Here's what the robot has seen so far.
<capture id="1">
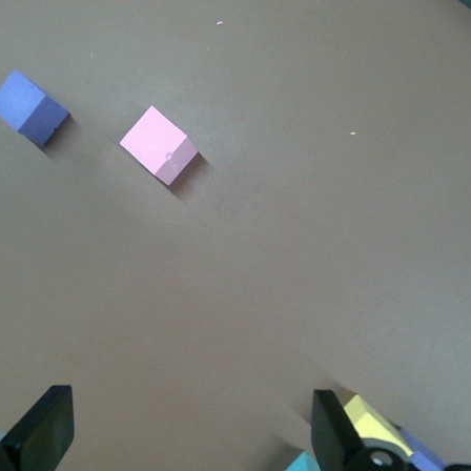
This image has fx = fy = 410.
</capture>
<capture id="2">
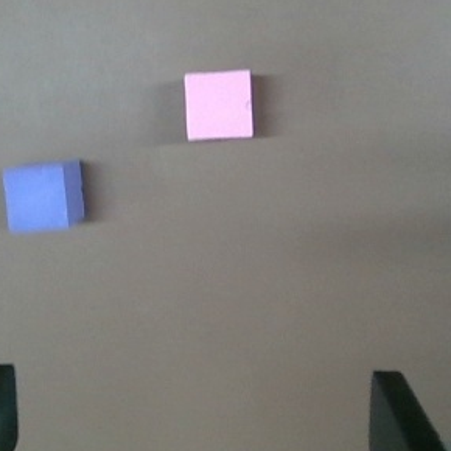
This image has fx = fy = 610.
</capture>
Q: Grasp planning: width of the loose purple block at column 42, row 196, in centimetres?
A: 7.5 cm
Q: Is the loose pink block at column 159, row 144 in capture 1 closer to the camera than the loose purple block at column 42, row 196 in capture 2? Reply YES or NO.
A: YES
